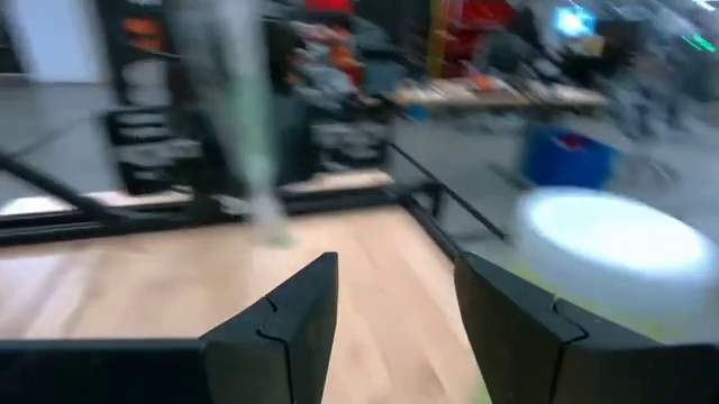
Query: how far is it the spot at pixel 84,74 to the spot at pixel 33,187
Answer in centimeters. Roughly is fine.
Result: 517
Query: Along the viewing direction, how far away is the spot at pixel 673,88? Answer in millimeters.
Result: 2776
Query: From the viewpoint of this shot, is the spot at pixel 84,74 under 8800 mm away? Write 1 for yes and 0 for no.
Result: 1
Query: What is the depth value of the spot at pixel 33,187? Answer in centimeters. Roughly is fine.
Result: 51
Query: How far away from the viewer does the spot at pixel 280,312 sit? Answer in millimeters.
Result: 67
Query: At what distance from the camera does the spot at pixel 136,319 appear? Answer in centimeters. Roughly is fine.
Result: 42
